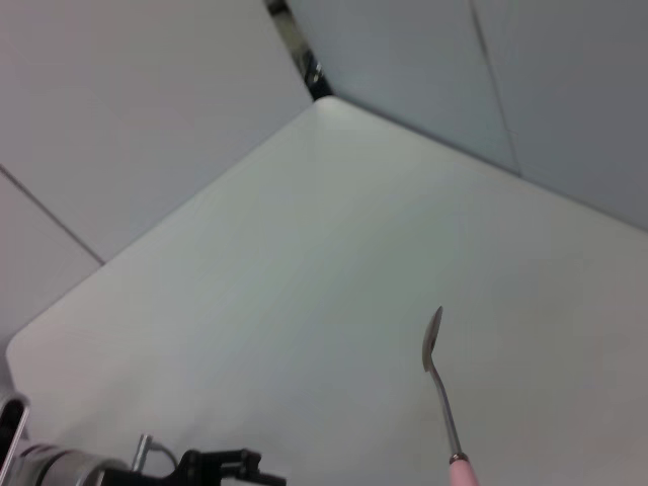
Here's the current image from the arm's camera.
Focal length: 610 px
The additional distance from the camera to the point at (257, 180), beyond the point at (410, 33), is 9.2 inches.
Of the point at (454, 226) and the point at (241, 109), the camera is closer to the point at (454, 226).
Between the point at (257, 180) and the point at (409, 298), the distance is 13.3 inches.
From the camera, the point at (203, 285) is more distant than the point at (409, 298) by 5.7 inches.
